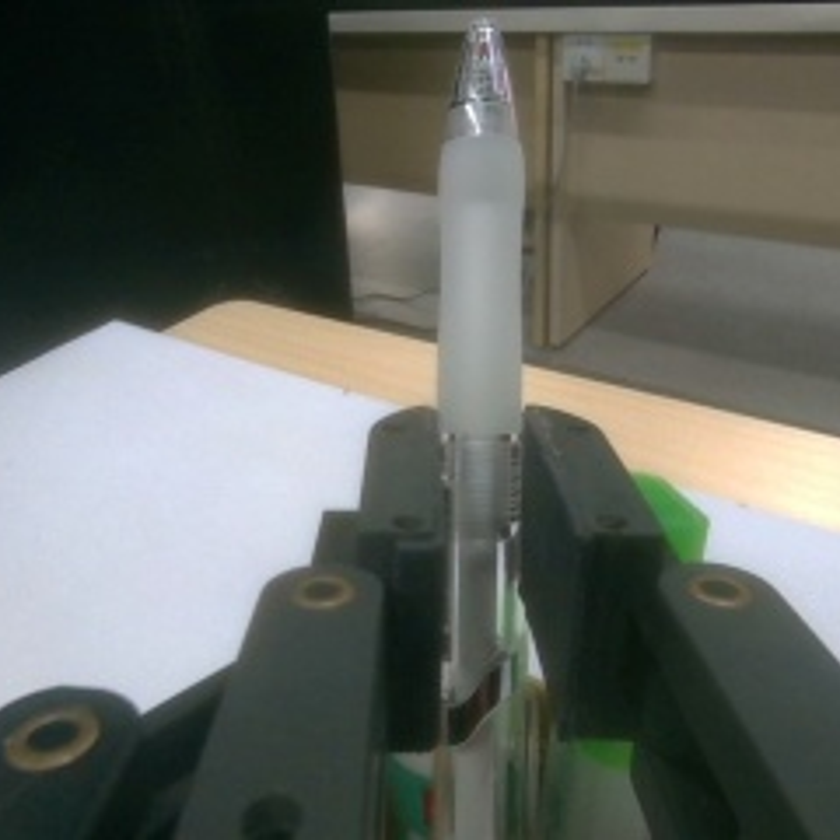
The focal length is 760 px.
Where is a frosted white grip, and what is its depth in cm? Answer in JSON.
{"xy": [481, 169], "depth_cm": 9.1}
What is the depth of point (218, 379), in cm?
42.4
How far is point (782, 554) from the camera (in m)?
0.277
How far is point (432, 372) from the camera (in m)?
0.448
